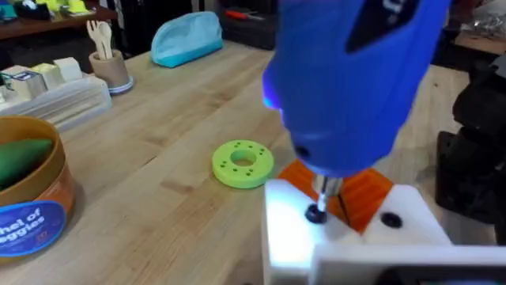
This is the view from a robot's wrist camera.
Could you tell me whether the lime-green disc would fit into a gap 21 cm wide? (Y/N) Y
